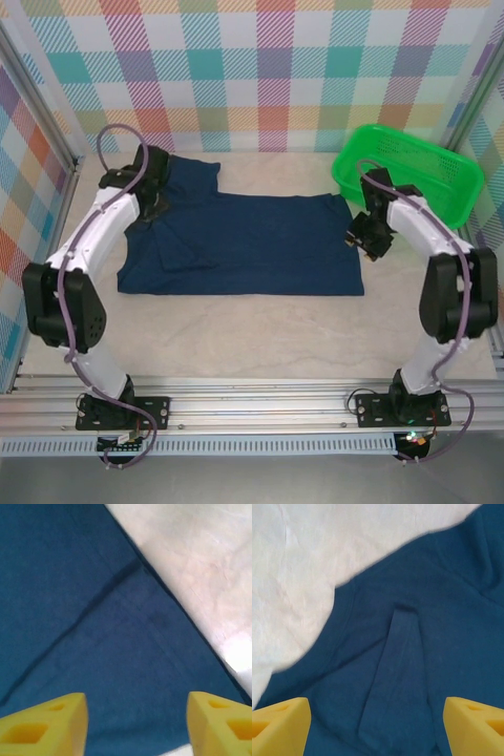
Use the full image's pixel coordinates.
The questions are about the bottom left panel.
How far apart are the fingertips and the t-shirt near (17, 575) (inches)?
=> 5.0
